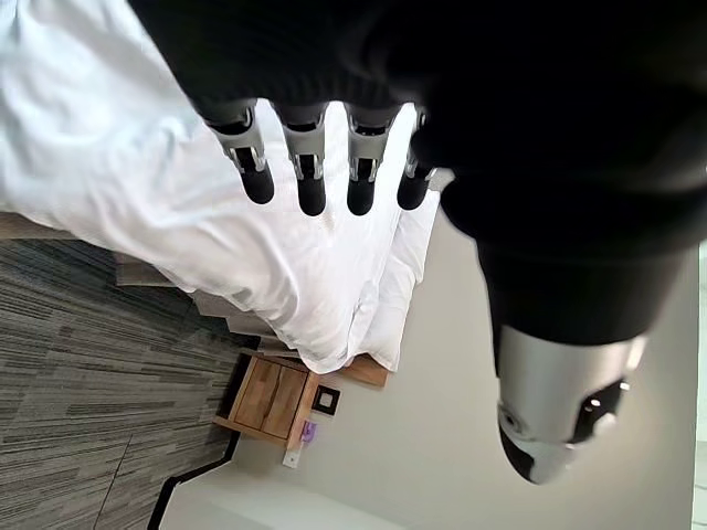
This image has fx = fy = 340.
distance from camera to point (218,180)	36 centimetres.
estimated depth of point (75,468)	91 centimetres.
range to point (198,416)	141 centimetres.
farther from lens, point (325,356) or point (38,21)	Point (325,356).
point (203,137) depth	35 centimetres.
